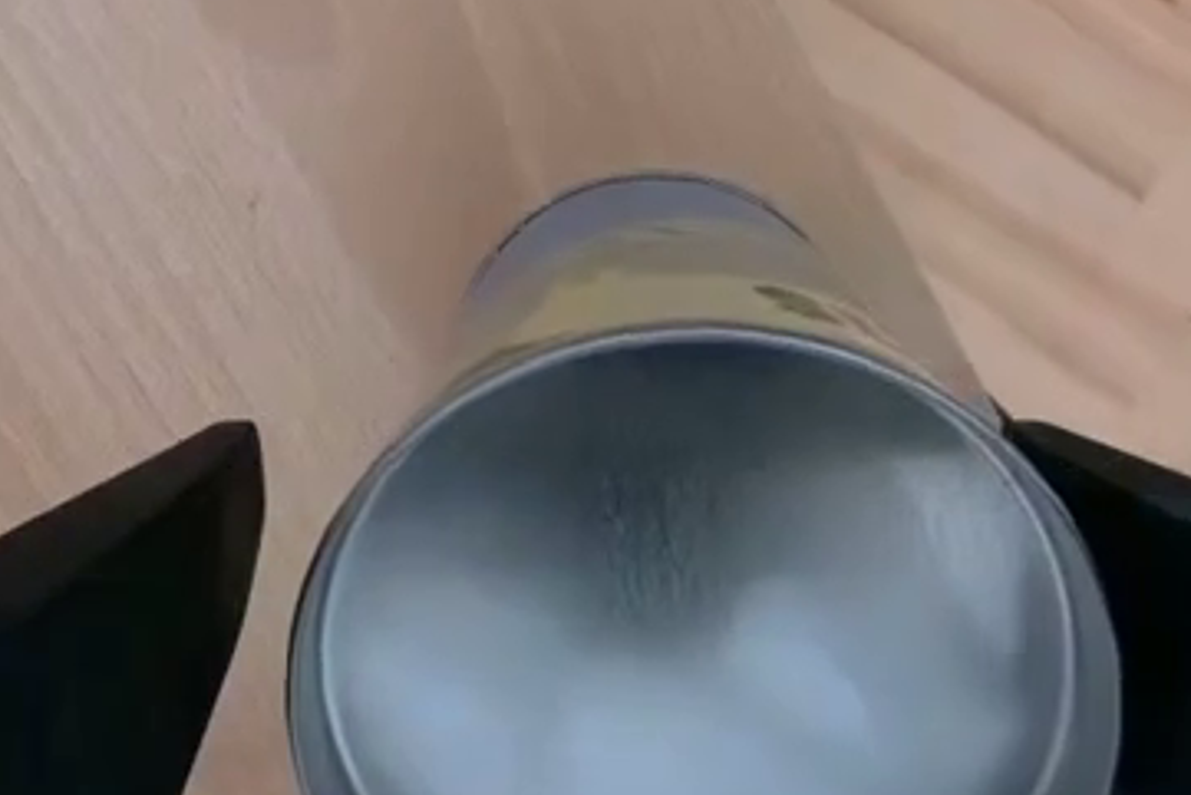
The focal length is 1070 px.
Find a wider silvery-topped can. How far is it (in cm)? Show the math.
Location: (701, 621)
Opposite edges: (338, 519), (1067, 519)
Span in the image = 1067 - 338 = 729 px
Physical span: about 5.8 cm
Depth = focal length * physical span / span in the image = 1070 * 5.8 / 729 = 8.5 cm
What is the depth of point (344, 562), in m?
0.087
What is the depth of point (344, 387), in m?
0.188
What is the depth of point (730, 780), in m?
0.089
